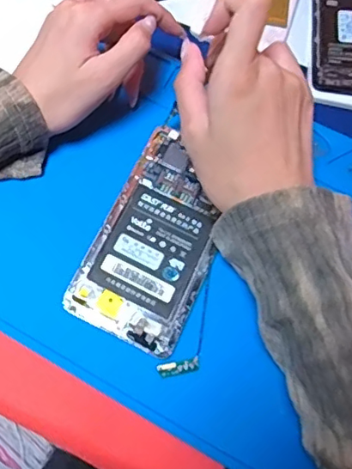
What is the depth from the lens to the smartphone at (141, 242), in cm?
34.3
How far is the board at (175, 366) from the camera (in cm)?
31.1
